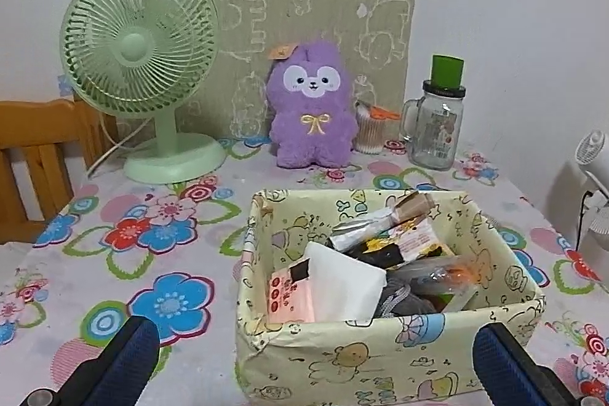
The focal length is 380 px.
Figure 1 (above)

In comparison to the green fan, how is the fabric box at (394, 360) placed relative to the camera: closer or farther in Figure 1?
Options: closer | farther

closer

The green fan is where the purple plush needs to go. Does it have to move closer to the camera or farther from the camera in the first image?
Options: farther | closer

closer

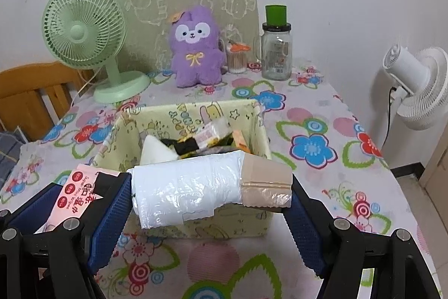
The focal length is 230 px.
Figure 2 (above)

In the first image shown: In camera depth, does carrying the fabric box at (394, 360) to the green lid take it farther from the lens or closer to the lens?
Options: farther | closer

farther

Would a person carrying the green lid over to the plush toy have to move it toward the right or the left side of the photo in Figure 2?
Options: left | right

left

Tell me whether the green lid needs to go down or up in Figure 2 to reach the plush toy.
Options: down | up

down

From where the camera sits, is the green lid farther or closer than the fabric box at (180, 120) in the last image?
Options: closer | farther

farther

